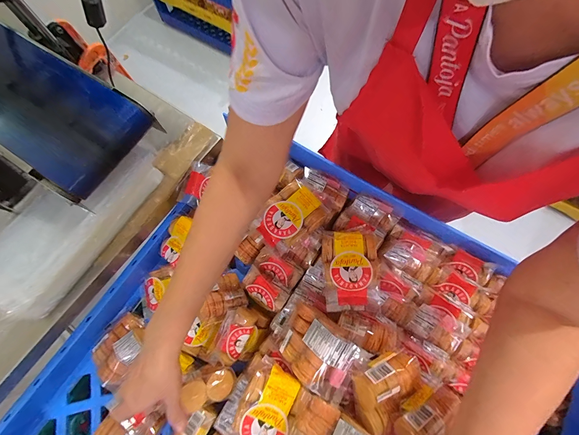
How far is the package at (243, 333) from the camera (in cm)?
49.3
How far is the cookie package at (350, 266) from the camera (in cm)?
46.0
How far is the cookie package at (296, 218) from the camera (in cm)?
48.7
